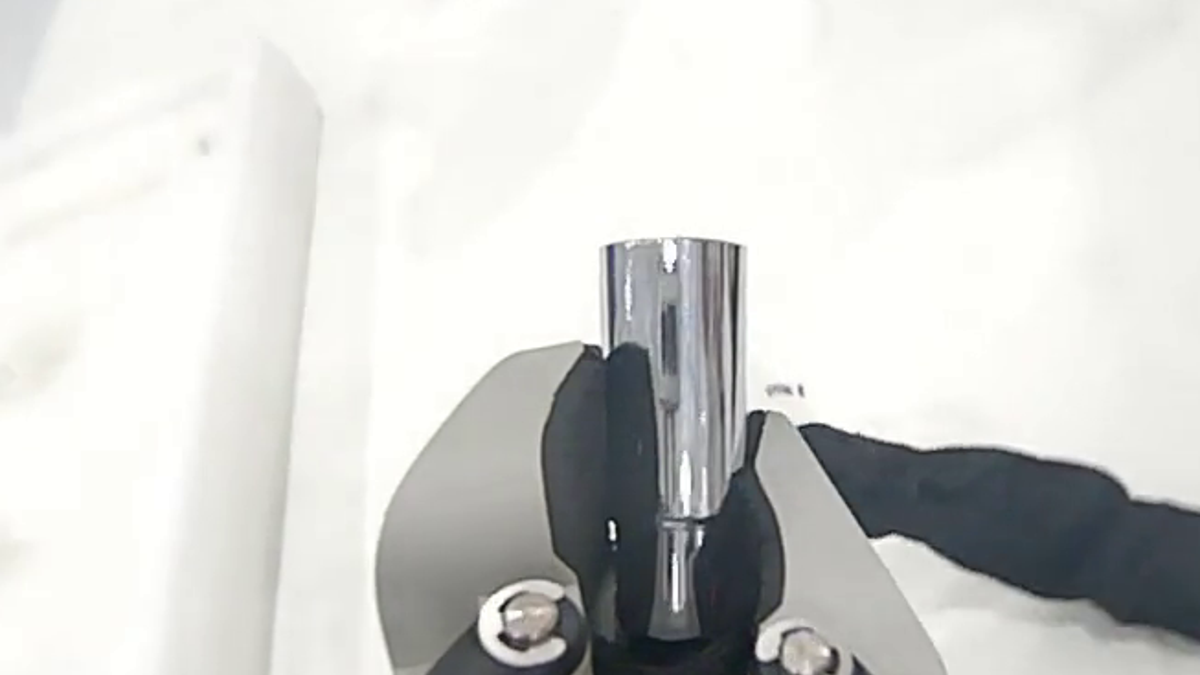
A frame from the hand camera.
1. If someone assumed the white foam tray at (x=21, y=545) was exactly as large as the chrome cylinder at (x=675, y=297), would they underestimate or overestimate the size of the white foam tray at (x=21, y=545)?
Underestimate.
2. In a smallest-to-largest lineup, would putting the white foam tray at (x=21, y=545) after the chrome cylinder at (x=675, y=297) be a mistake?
No.
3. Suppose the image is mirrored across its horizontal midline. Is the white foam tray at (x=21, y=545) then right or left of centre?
Left.
